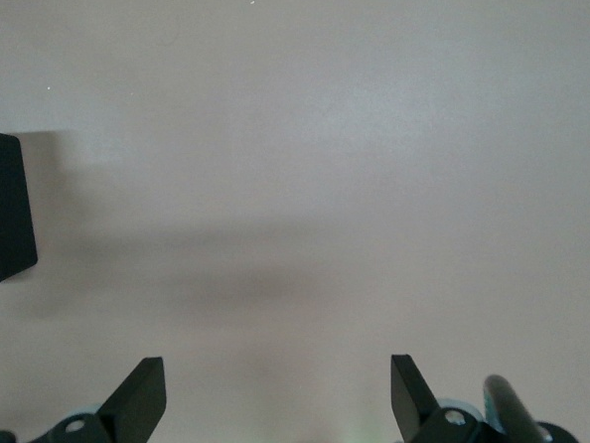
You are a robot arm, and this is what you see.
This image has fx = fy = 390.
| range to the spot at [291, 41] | 60.3 cm |
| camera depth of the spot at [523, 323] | 64.6 cm |
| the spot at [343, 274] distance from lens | 65.5 cm |
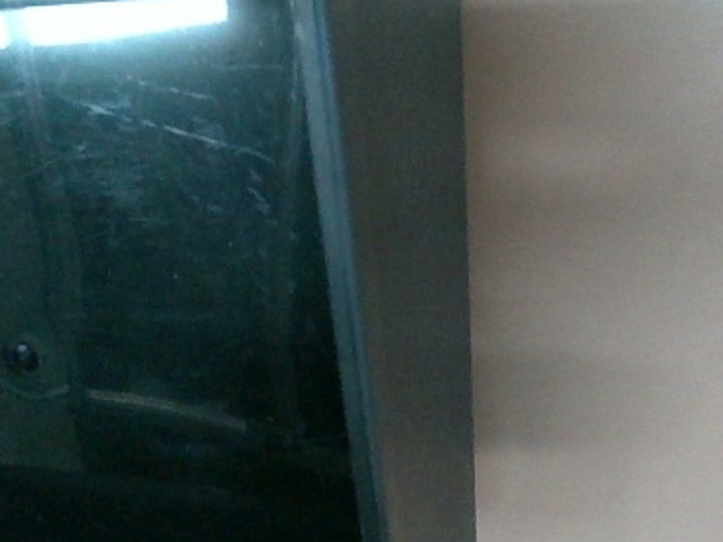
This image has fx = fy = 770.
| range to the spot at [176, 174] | 21.7 cm |
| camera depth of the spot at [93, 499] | 26.8 cm |
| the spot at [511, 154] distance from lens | 20.9 cm |
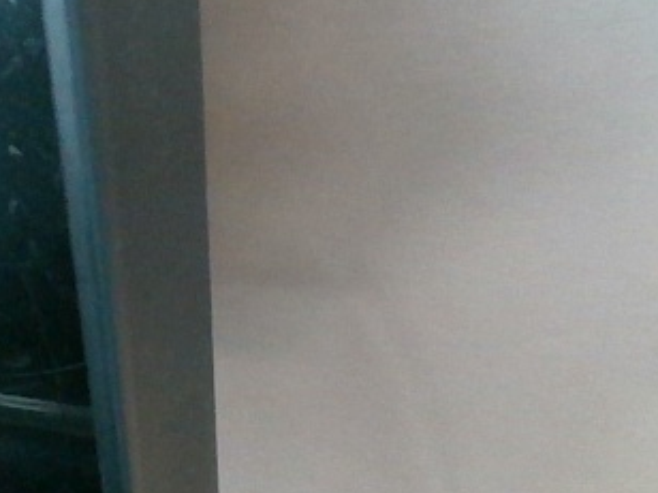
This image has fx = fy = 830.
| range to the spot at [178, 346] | 14.5 cm |
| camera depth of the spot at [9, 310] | 21.7 cm |
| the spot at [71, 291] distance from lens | 21.2 cm |
